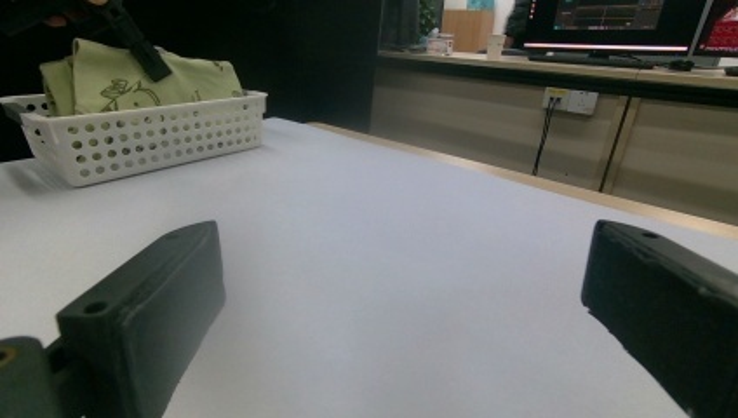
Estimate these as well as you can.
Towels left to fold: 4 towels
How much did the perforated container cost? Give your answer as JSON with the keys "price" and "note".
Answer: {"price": null, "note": "The photo doesn't show what the container cost, so I can't tell."}
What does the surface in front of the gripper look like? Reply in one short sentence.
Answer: It is a plain, smooth white tabletop.
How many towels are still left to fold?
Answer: 4 towels are left.
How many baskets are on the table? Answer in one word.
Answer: One
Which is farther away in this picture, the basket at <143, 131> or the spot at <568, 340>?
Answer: the basket at <143, 131>
